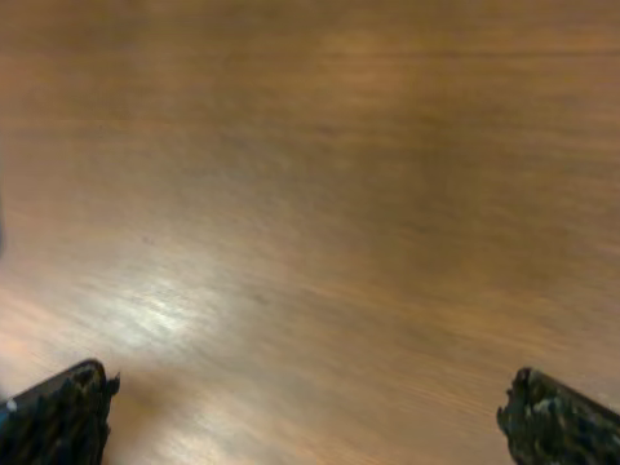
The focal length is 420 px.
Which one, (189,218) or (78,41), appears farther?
(78,41)

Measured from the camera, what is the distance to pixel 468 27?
0.532ft

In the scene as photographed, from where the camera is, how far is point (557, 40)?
0.486 ft

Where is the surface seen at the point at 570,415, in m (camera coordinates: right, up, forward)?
(0.045, -0.032, 0.072)

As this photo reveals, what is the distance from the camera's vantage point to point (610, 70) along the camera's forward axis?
0.14 meters

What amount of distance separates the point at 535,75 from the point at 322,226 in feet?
0.33

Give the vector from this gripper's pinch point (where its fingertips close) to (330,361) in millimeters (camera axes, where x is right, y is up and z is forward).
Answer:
(8, -22, 92)

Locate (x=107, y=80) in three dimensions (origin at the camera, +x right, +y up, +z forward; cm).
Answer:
(-12.5, 9.4, 25.9)

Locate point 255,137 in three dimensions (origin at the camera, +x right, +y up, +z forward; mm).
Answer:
(-27, 47, 207)

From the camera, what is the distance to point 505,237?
0.15 metres

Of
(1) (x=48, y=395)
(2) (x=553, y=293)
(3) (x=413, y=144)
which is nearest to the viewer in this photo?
(1) (x=48, y=395)

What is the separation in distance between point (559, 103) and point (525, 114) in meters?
0.01

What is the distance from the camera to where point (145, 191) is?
0.792ft

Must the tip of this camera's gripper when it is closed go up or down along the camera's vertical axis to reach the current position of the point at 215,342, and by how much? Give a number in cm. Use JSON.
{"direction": "down", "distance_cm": 2.2}

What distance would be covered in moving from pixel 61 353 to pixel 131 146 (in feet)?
0.47

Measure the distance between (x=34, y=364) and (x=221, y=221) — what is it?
18.9 cm

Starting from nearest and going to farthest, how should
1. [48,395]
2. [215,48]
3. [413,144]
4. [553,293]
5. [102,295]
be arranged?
[48,395] → [553,293] → [413,144] → [215,48] → [102,295]

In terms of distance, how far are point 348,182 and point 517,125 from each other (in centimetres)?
6.9

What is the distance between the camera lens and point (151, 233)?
23.9 cm

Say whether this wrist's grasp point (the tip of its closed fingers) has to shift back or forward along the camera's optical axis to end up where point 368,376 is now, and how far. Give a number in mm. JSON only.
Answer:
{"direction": "forward", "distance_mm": 83}

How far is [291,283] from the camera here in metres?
0.20

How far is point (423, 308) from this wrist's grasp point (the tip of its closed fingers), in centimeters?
8.6

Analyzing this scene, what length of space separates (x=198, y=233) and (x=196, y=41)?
103 mm

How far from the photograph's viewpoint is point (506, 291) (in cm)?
15.4

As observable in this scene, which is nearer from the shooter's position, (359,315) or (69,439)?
(69,439)

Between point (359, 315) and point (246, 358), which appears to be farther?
point (246, 358)

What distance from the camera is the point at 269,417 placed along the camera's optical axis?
0.20 m
